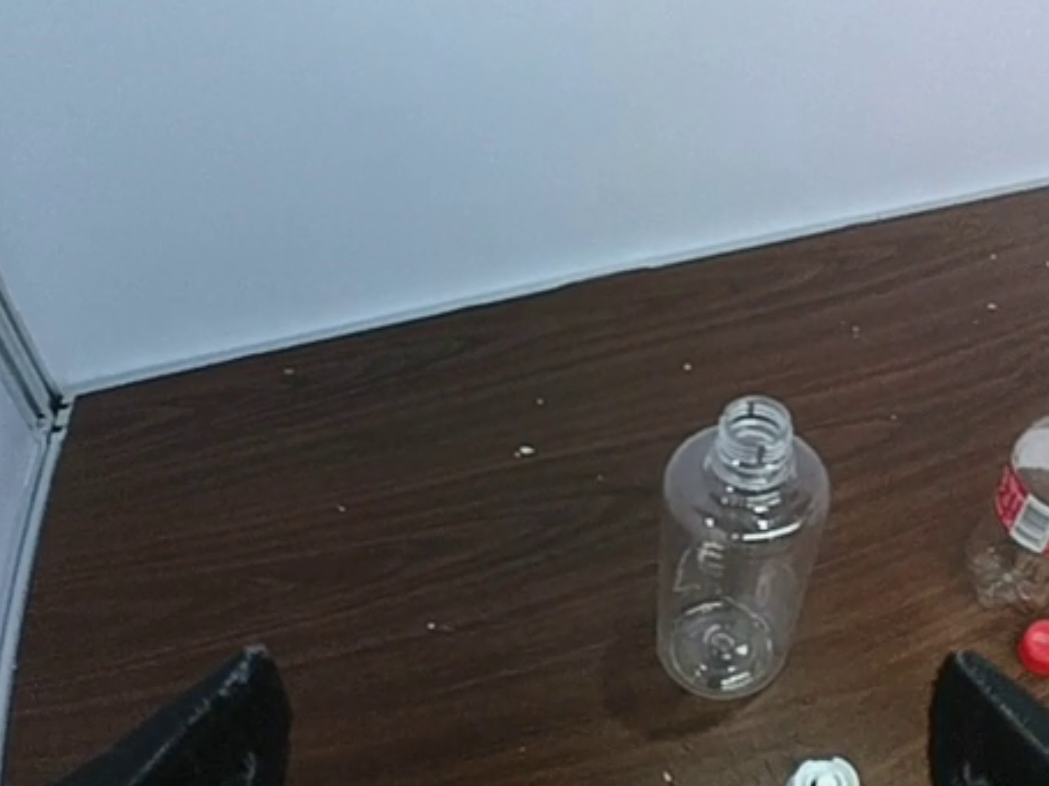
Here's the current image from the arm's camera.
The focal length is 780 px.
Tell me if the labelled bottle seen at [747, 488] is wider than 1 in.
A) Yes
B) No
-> A) Yes
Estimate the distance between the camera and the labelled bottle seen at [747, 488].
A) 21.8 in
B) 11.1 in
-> B) 11.1 in
